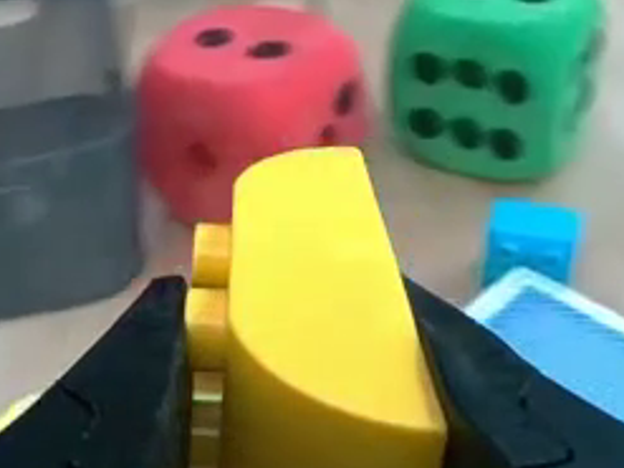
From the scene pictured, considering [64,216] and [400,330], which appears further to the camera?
[64,216]

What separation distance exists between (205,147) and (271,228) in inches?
9.34

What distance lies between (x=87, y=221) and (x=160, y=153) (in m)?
0.05

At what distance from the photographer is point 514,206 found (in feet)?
1.09

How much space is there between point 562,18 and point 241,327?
305 mm

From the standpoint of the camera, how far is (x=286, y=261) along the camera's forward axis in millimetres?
98

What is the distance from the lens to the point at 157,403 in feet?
0.23

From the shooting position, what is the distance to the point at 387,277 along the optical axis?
0.319 ft

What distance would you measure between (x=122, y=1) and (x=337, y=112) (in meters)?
0.29

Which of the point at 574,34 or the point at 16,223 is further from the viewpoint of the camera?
the point at 574,34

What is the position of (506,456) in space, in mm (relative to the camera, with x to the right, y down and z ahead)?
(14, 17, 66)

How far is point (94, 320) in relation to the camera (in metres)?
0.34

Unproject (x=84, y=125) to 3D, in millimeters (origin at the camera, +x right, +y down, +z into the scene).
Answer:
(-127, -60, 444)

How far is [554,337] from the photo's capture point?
0.974 feet

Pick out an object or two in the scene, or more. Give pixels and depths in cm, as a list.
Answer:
- red die [251,110]: 32.2 cm
- yellow brick [314,352]: 8.3 cm
- studs [208,327]: 9.0 cm
- green die [496,64]: 35.6 cm

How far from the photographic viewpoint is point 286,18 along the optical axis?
360mm

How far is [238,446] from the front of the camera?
8.8cm

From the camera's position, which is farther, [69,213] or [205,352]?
[69,213]
